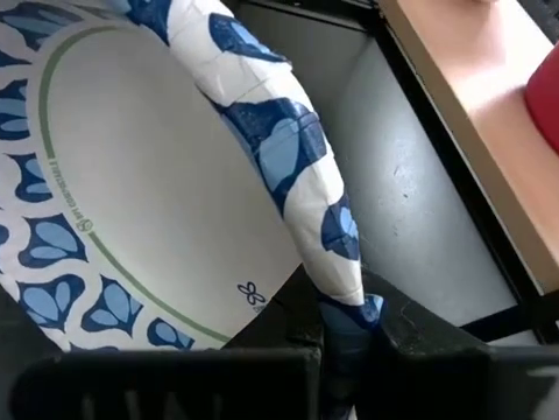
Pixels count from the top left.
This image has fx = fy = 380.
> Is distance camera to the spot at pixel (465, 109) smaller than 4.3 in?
no
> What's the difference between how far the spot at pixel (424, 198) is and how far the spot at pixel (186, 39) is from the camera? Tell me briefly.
Depth-wise, the spot at pixel (424, 198) exceeds the spot at pixel (186, 39) by 11.8 in.
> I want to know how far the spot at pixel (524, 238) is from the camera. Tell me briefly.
The camera is separated from the spot at pixel (524, 238) by 6.0 in.
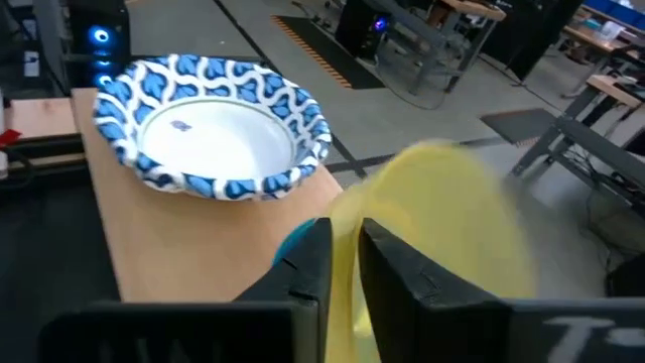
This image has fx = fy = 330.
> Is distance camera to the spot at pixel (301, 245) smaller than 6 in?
yes
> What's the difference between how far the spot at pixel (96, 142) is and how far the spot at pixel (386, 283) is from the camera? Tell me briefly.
Depth-wise, the spot at pixel (96, 142) exceeds the spot at pixel (386, 283) by 7.3 in.
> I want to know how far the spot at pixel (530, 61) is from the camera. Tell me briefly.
The camera is separated from the spot at pixel (530, 61) by 160.0 in.
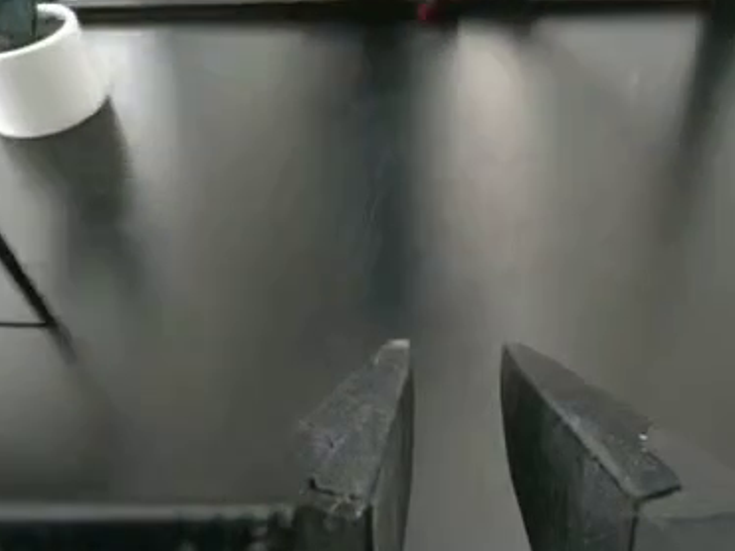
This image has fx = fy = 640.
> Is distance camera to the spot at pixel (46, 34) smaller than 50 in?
yes
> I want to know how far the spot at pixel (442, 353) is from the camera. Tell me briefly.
The camera is separated from the spot at pixel (442, 353) by 14.3 in.
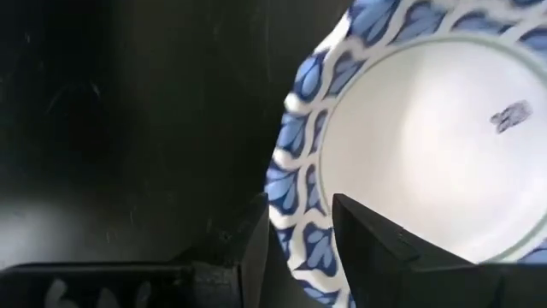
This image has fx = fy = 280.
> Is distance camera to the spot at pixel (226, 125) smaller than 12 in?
yes
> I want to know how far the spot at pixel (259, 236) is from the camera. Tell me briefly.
The camera is separated from the spot at pixel (259, 236) by 3.1 in.
